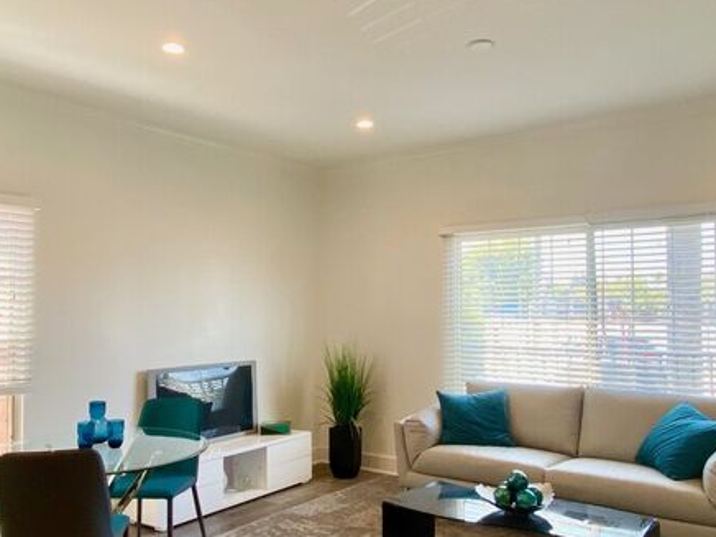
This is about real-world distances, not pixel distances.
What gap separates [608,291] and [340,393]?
2.37 meters

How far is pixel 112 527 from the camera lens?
2.76 m

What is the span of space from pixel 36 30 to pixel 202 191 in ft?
6.83

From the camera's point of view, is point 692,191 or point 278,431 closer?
point 692,191

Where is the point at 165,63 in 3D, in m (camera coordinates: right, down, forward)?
(-1.09, -1.14, 3.57)

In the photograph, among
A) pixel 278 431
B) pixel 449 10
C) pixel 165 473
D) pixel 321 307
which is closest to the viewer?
pixel 449 10

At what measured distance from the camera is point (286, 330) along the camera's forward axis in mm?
5833

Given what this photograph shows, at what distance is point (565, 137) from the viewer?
4909 millimetres

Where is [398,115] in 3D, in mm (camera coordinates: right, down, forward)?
(284, -1090, 4598)

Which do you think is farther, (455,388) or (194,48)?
(455,388)

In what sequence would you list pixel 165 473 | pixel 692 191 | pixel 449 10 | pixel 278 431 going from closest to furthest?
pixel 449 10 → pixel 165 473 → pixel 692 191 → pixel 278 431

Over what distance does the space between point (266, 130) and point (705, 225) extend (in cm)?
322

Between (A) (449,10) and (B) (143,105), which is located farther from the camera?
(B) (143,105)

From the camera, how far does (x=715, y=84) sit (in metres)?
4.05

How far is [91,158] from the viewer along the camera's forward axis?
434 cm

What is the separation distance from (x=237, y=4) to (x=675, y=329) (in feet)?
11.5

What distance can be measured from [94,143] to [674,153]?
4018mm

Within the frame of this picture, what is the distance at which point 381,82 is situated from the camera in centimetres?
391

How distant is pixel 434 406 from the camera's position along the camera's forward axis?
5.05 meters

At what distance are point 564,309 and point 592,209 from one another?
0.78 metres

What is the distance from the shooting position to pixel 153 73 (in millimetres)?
3720

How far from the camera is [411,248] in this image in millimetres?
5669

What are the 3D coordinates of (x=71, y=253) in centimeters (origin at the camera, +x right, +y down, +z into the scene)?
(-192, -9, 419)
